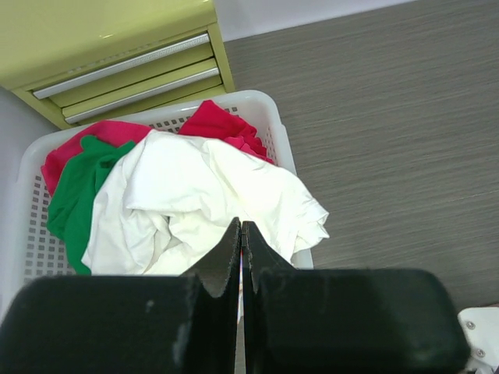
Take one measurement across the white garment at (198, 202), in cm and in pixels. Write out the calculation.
Actual size: about 24.2 cm
Edge pixels: (94, 202), (319, 204)
Size in the image = sqrt((319 - 94)^2 + (204 - 202)^2) = 225 px
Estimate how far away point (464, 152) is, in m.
0.438
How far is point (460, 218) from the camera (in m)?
0.407
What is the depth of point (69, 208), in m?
0.374
